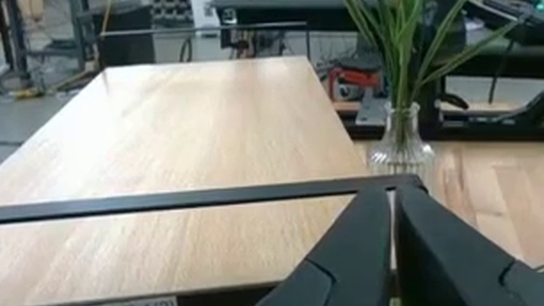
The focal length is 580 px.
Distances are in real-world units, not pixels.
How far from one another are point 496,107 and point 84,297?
0.74 m

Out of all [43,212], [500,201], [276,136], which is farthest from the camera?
[500,201]

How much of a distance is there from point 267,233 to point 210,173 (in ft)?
0.24

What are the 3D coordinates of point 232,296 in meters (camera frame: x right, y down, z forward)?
(-0.013, 0.050, 0.209)

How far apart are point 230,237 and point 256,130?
0.453ft

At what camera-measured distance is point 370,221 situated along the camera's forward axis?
3.46 inches

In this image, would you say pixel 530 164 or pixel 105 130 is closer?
pixel 105 130

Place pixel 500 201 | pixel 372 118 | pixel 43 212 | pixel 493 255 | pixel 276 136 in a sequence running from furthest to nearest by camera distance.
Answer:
pixel 372 118 > pixel 500 201 > pixel 276 136 > pixel 43 212 > pixel 493 255

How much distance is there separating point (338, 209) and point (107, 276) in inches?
3.76

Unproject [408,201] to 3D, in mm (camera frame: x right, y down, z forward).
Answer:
(23, 8, 95)

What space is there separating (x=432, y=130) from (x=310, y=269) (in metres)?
0.71

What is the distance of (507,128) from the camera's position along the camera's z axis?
735 mm

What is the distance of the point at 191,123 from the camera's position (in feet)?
1.27

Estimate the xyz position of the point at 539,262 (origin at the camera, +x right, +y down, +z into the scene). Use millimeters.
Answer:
(227, 93, 473)

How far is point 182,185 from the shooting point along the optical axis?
28.8 cm

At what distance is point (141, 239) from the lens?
238mm

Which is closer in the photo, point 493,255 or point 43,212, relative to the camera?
point 493,255

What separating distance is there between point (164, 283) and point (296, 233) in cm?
5.4

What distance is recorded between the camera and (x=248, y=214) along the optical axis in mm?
252

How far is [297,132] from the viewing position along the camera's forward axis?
0.35m

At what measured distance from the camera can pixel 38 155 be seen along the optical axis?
0.34 meters

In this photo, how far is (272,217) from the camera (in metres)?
0.25
